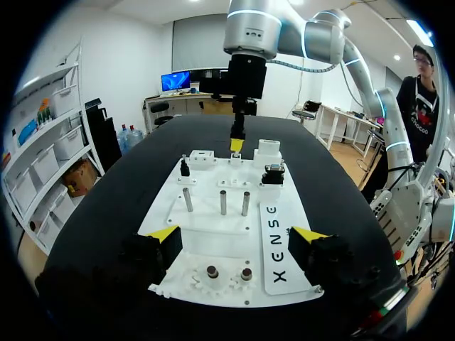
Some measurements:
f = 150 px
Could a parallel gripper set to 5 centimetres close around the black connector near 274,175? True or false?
true
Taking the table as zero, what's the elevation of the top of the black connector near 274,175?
~5.0 centimetres
